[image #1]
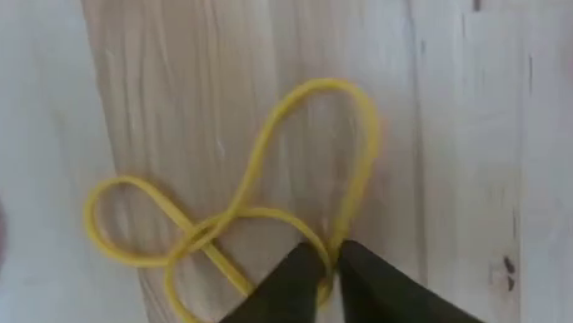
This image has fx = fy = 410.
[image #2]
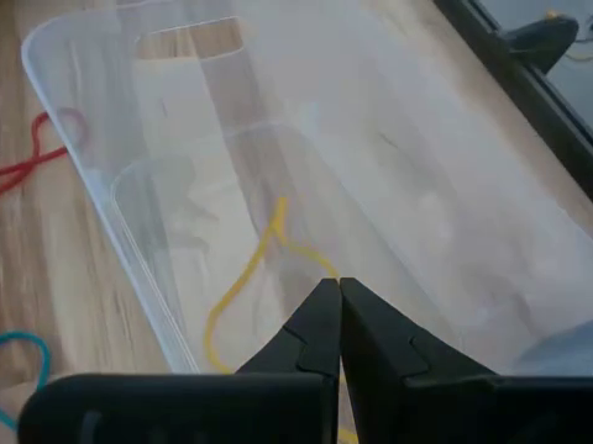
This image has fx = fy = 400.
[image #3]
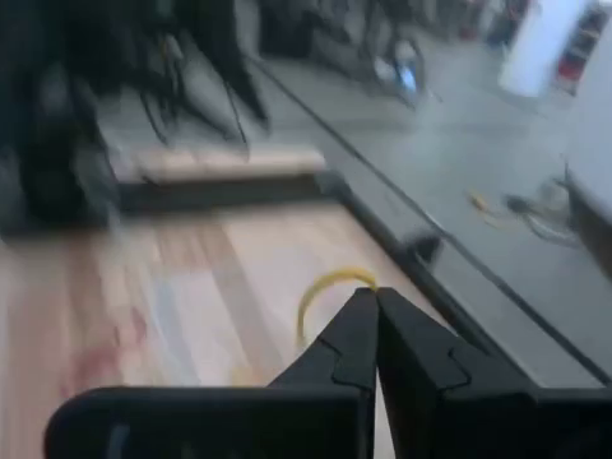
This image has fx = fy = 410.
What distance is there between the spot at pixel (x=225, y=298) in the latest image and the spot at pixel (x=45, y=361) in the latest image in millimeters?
155 mm
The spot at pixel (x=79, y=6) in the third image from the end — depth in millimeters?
87 mm
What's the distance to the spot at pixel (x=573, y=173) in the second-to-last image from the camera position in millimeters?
275 mm
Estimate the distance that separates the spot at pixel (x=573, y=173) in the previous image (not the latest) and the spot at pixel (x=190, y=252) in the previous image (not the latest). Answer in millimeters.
261 mm
